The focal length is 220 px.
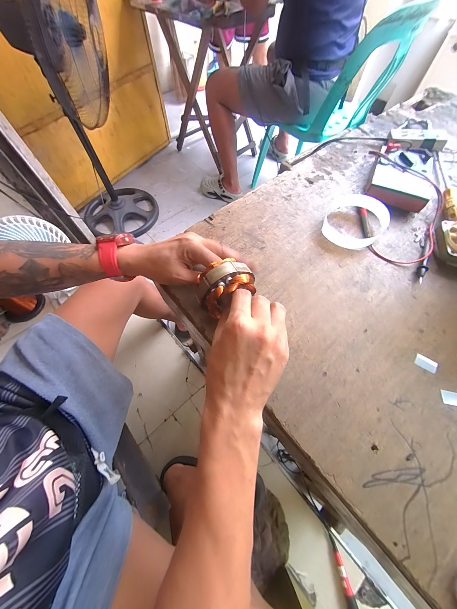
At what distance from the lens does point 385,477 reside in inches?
9.10

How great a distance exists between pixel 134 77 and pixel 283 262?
1624 millimetres

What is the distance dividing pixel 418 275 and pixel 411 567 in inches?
13.44

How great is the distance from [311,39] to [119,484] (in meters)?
1.415

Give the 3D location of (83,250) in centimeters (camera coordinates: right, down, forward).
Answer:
(-19.7, -7.4, 29.9)

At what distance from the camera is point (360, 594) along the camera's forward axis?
531mm

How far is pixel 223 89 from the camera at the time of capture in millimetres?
964

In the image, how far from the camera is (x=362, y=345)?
0.297 metres

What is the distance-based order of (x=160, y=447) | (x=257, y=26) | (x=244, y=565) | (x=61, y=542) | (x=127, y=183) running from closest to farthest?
(x=244, y=565), (x=61, y=542), (x=160, y=447), (x=257, y=26), (x=127, y=183)

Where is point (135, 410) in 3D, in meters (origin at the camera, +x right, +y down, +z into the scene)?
(-0.301, 0.340, 0.706)

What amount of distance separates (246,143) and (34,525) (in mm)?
1893

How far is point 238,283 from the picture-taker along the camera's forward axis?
0.813 feet

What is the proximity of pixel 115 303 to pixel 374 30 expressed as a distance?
3.464ft

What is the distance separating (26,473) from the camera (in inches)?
9.75

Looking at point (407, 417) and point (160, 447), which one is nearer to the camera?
point (407, 417)

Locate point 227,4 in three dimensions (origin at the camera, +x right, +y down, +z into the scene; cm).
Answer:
(-0.4, -111.0, 81.2)

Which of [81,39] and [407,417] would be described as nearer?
[407,417]

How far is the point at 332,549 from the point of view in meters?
0.553

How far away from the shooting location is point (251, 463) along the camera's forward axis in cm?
19.6

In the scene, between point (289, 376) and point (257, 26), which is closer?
point (289, 376)

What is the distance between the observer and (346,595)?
513 millimetres

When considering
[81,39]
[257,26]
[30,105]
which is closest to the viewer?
[81,39]

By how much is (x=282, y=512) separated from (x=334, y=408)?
542 millimetres
